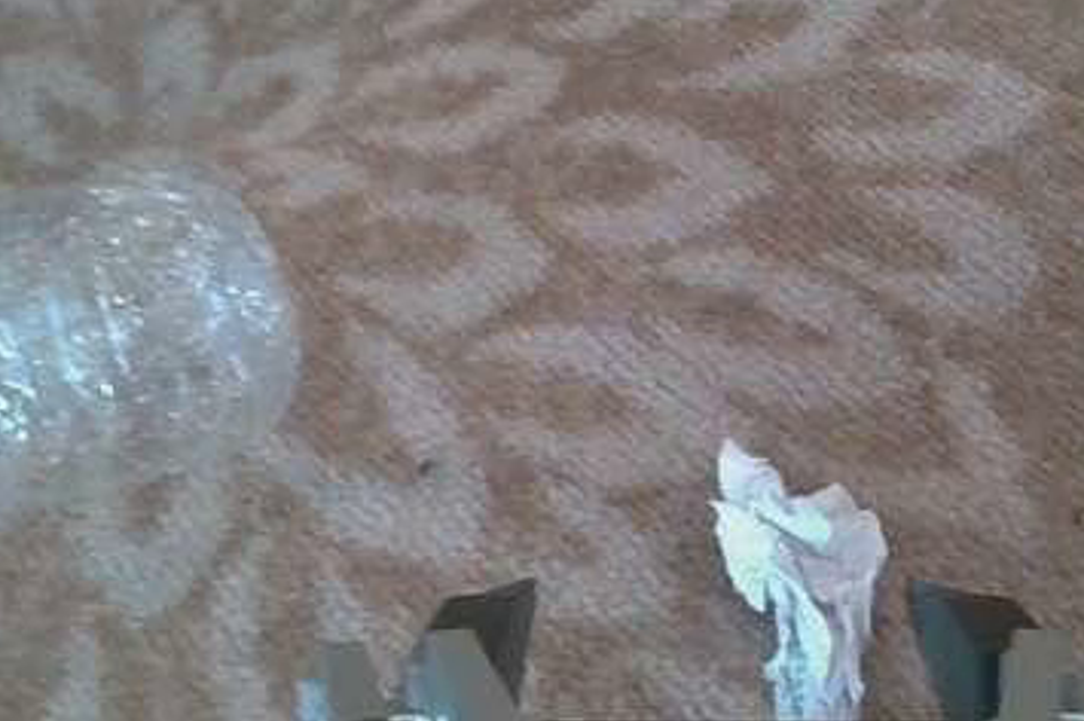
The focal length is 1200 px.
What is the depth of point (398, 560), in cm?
25.3
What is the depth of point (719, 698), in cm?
23.3
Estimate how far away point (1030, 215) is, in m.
0.276
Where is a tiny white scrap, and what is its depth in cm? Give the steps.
Location: (798, 563)
Edges: (729, 577), (875, 592)
Size in pixels = sqrt((875 - 729)^2 + (592 - 577)^2) = 147 px
Real size: about 2.8 cm
Distance = focal length * real size / size in pixels = 1200 * 2.8 / 147 = 22.9 cm
